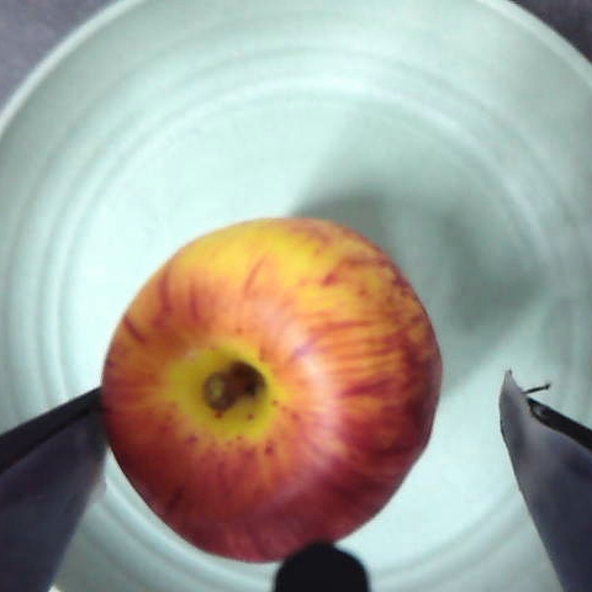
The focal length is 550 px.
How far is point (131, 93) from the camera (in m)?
0.156
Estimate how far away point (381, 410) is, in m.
0.093
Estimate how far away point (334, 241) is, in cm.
10.2
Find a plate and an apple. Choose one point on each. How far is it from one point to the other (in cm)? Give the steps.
Plate: at (439, 126), depth ~ 15.2 cm
Apple: at (271, 370), depth ~ 9.7 cm
Difference in the image plane ~ 7.2 cm
Depth difference = 15.2 - 9.7 = 5.5 cm
Straight-line distance = sqrt(difference in the image plane**2 + depth difference**2) = sqrt(7.2**2 + 5.5**2) = 9.1 cm
